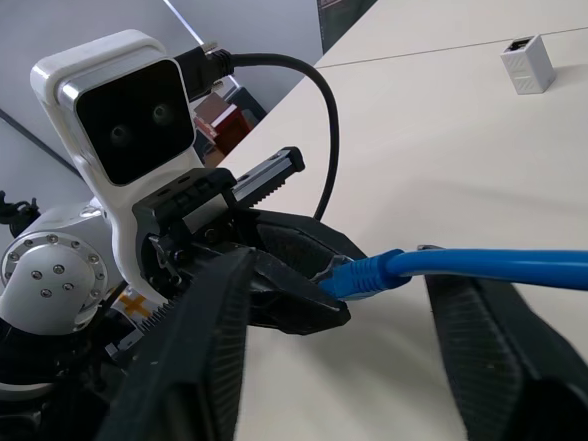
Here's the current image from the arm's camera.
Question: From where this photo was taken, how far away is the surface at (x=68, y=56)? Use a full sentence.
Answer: The surface at (x=68, y=56) is at a depth of 13.5 centimetres.

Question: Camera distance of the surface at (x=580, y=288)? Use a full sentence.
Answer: From the look of it, the surface at (x=580, y=288) is 6.3 centimetres from the camera.

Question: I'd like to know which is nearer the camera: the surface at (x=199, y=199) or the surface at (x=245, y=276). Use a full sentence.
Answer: Checking the surface at (x=199, y=199) against the surface at (x=245, y=276), the one with less depth is the surface at (x=245, y=276).

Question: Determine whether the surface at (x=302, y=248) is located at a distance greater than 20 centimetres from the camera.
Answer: no

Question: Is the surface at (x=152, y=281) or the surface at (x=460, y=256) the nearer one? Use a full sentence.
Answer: Of the two, the surface at (x=152, y=281) and the surface at (x=460, y=256), the one nearest the camera is the surface at (x=460, y=256).

